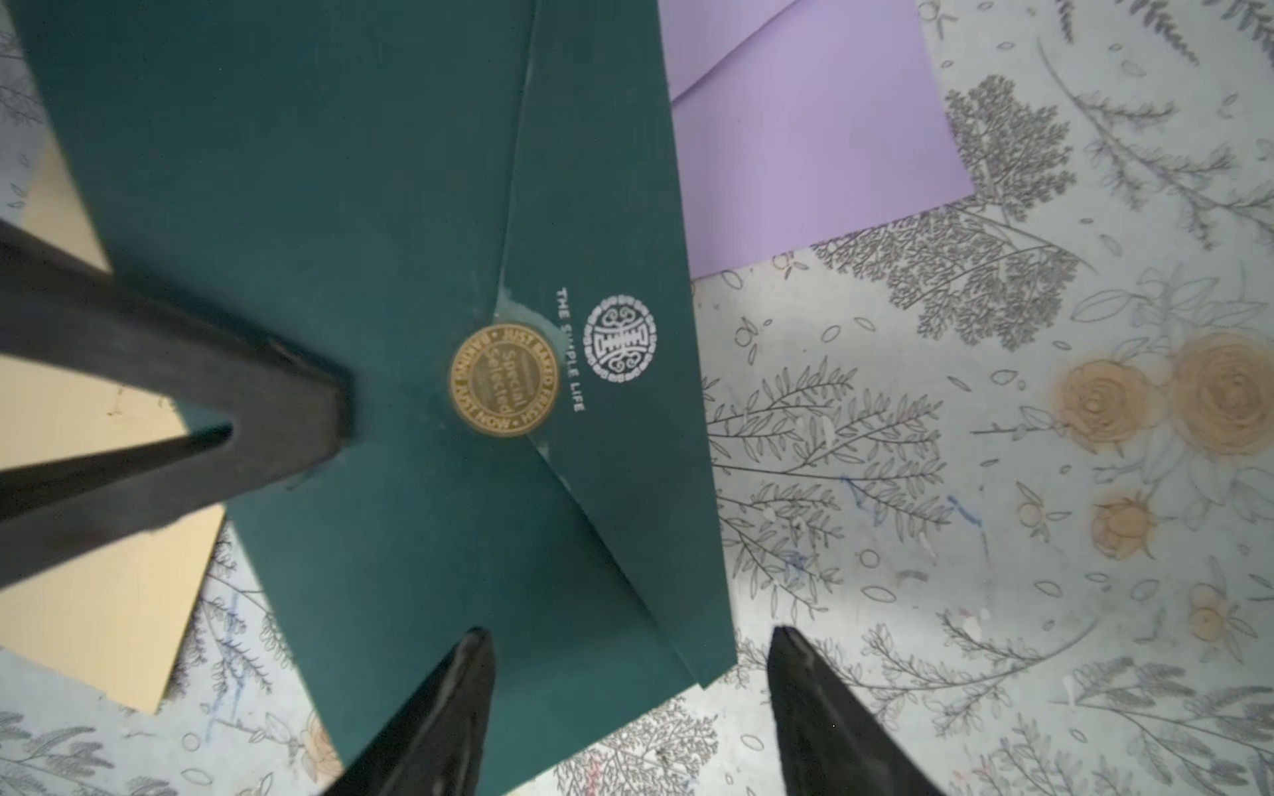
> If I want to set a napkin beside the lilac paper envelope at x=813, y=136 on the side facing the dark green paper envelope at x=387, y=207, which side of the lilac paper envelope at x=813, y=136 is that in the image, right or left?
left
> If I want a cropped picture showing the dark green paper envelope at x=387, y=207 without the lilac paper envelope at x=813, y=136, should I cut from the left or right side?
right
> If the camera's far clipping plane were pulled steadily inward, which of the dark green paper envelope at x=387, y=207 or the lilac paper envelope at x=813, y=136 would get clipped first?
the lilac paper envelope
